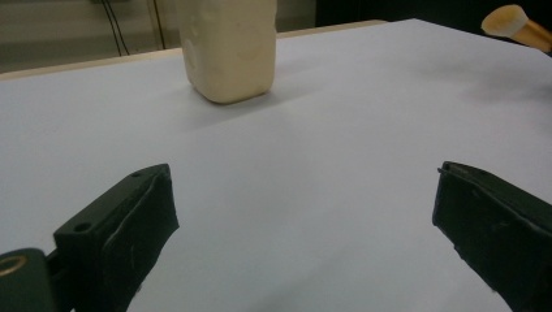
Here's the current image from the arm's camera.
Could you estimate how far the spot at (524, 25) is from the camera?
Around 30.2 cm.

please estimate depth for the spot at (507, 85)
37.4 cm.

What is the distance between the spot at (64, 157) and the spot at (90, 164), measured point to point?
They're about 2.5 cm apart.

